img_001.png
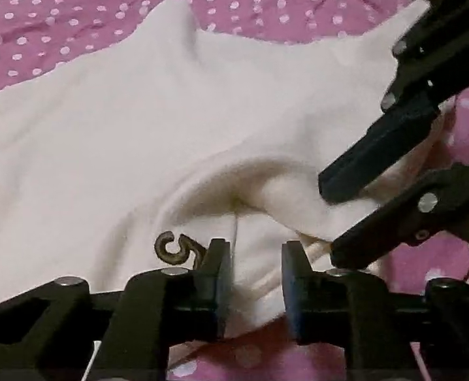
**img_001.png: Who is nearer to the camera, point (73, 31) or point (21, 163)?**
point (21, 163)

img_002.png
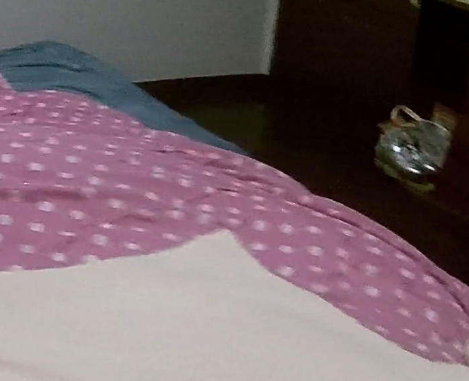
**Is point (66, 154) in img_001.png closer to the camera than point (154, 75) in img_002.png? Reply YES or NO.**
YES

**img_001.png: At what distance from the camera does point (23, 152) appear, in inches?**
12.5 inches

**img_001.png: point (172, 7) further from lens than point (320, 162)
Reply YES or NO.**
YES

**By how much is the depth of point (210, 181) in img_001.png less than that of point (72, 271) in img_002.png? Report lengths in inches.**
4.1 inches

